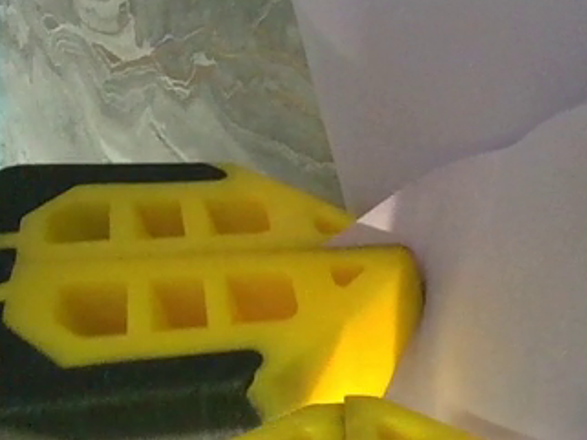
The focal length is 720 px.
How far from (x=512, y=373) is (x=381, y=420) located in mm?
34

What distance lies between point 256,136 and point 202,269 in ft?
0.188

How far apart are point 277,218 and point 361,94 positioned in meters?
0.028

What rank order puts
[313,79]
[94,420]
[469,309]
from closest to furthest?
[94,420] → [469,309] → [313,79]

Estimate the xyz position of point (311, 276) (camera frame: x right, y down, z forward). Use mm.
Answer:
(3, 8, 110)

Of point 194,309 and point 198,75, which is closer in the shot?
point 194,309

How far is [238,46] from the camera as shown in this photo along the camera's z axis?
0.516 feet

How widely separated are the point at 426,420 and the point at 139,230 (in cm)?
5.7

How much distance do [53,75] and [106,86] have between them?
0.053m

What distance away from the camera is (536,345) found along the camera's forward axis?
4.17 inches

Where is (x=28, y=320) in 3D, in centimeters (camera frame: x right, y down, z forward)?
(-3.6, 1.3, 10.0)

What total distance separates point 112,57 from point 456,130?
138 mm

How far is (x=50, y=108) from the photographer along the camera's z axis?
27.8cm

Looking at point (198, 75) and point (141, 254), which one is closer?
point (141, 254)

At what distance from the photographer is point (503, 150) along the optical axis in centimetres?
10.5

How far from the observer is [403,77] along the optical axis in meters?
0.117

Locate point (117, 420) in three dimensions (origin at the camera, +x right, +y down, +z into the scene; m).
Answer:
(-0.022, 0.025, 0.093)

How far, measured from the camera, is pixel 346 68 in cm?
12.9

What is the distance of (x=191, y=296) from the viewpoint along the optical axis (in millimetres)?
108

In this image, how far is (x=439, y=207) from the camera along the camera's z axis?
0.381 feet

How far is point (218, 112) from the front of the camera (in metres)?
0.171

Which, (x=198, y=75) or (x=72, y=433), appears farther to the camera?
(x=198, y=75)

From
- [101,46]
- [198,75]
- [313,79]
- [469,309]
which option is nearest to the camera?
[469,309]
